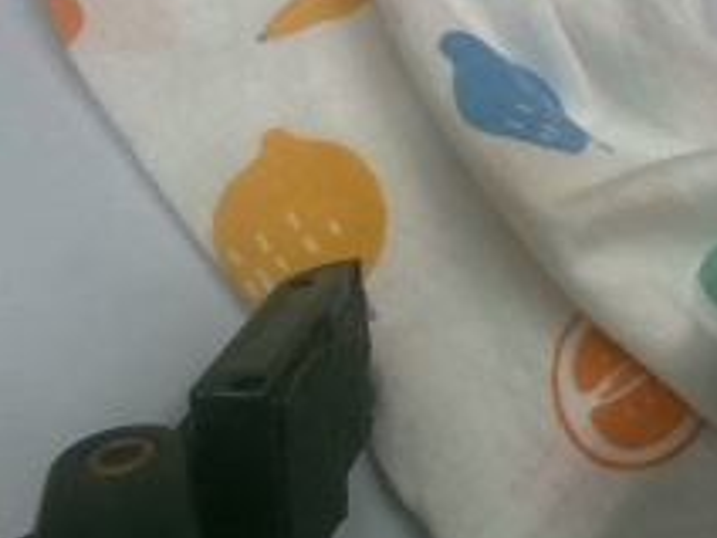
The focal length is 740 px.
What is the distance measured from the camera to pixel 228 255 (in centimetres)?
12.4

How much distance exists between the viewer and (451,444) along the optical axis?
0.11 metres

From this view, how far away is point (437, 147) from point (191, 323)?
0.05 metres

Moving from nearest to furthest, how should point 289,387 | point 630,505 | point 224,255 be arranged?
point 289,387
point 630,505
point 224,255

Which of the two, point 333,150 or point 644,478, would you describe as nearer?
point 644,478

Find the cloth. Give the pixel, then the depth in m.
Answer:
(542, 208), 0.110 m

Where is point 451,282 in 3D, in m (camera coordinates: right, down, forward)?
(0.016, 0.002, 0.121)

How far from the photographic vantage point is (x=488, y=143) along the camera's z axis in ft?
0.39

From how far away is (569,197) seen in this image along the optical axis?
0.11 metres

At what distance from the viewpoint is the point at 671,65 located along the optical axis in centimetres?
12.3

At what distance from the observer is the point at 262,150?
13.4cm

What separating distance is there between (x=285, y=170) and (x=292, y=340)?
5.8 centimetres

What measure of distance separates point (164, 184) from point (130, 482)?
0.246 ft

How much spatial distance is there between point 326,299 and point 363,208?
4.1 centimetres

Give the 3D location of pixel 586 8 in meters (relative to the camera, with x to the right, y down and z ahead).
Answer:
(0.041, -0.047, 0.127)

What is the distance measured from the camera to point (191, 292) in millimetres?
123

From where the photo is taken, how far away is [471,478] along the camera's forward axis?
0.11 m

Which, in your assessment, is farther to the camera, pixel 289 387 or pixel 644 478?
pixel 644 478
